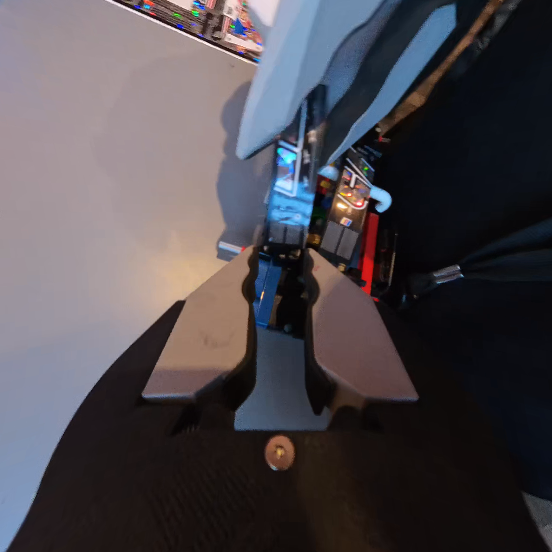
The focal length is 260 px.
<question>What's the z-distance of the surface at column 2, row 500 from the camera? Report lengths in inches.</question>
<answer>5.1 inches</answer>
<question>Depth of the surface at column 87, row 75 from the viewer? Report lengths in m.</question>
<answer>0.196 metres</answer>
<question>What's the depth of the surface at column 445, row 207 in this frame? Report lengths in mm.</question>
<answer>176 millimetres</answer>
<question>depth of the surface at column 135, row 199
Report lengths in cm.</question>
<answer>18.6 centimetres</answer>
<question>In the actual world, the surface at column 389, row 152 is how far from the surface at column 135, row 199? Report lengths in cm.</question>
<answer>21.9 centimetres</answer>
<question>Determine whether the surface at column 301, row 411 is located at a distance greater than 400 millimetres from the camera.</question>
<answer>no</answer>
